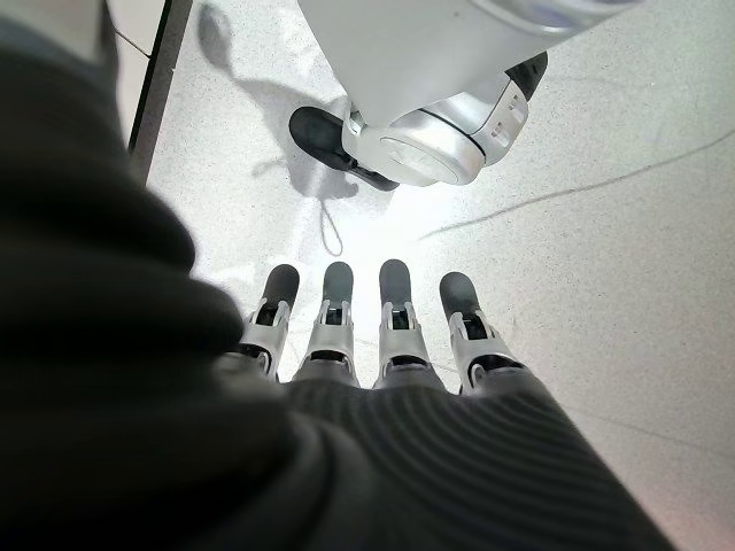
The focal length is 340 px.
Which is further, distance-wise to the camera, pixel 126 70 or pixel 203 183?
pixel 203 183

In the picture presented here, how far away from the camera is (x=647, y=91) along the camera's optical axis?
480mm

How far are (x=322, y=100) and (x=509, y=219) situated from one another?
0.33 m

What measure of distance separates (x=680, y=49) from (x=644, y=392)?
51.6 cm

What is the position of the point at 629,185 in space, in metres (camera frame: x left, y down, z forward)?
(-0.433, -0.136, 0.498)

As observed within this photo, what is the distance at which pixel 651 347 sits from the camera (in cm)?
52.5

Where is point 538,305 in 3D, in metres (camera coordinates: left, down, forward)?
(-0.310, 0.044, 0.524)

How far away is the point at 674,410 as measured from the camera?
53.5cm

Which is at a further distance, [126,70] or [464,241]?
[464,241]

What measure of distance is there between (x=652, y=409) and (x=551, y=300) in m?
0.25

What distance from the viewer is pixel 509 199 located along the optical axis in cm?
50.7

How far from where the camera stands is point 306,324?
0.54 meters

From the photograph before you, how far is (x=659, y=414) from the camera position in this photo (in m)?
0.54

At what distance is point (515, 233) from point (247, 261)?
1.337 feet

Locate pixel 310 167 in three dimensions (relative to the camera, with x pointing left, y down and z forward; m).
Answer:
(0.039, -0.164, 0.506)

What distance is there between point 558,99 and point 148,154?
595 millimetres

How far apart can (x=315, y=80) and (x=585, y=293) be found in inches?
20.21

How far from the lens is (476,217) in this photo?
512 millimetres

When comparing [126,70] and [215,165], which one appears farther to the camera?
[215,165]

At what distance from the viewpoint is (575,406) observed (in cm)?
53.8

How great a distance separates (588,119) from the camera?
1.603 ft
